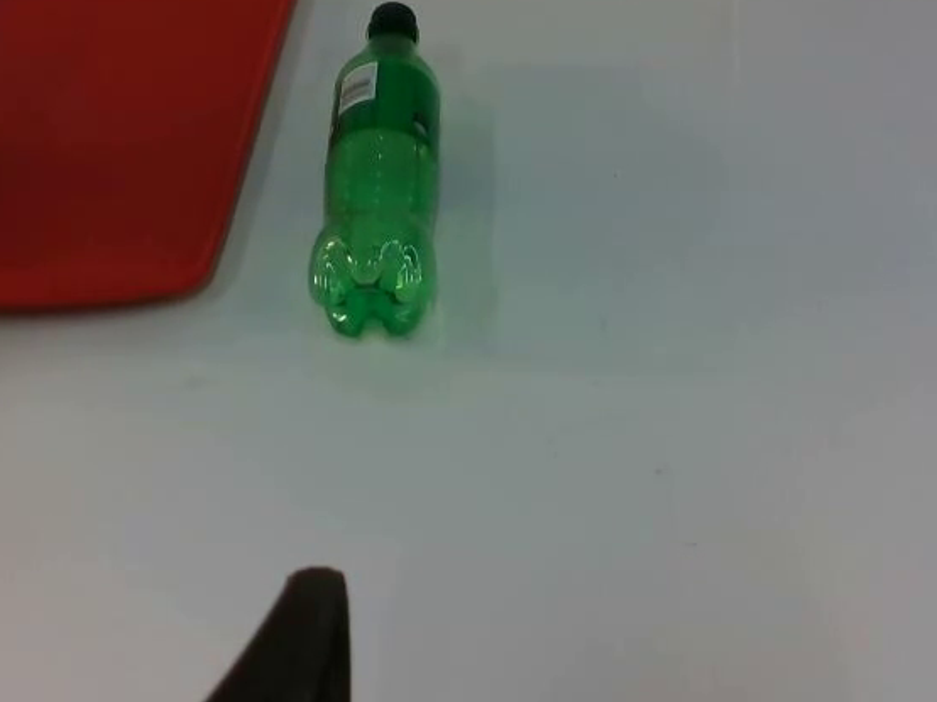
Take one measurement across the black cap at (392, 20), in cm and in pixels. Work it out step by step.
Actual span ≈ 2.7 cm
Edges: (372, 19), (417, 22)
Span in the image = √((417 - 372)² + (22 - 19)²) = 45 px
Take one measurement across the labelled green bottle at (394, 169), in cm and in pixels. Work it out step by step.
Actual span ≈ 5.7 cm
Edges: (327, 168), (437, 171)
Span in the image = √((437 - 327)² + (171 - 168)²) = 110 px
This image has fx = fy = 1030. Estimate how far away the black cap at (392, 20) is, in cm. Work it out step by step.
Distance from the camera = focal length · actual span / span in the image = 1030 · 2.7 / 45 = 61.8 cm
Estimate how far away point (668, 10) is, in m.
0.678
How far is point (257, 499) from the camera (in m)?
0.454
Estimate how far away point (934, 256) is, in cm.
52.4
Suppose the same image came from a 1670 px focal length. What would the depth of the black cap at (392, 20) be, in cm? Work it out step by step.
Distance from the camera = focal length · actual span / span in the image = 1670 · 2.7 / 45 = 100.2 cm
